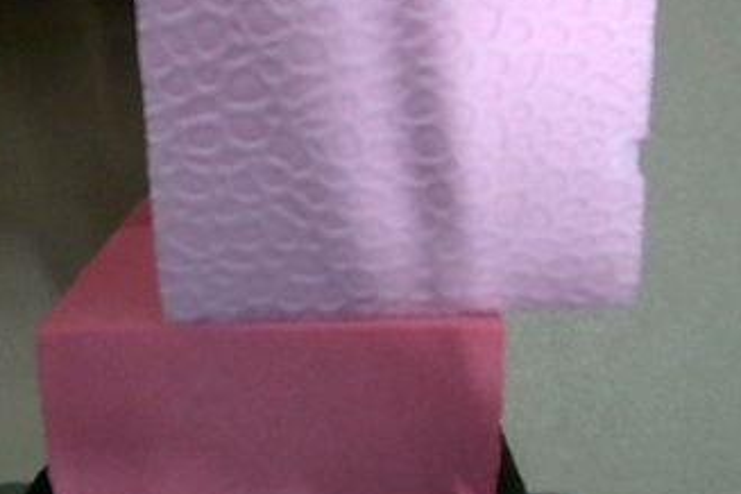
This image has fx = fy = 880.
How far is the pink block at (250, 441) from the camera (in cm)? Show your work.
True size ≈ 5.6 cm
Opposite edges: (48, 441), (497, 441)
Apparent size = 497 − 48 = 449 px
Distance from the camera = focal length × true size / apparent size = 880 × 5.6 / 449 = 11.0 cm
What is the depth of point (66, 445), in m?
0.110
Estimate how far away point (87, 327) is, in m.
0.107
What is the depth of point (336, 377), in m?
0.107
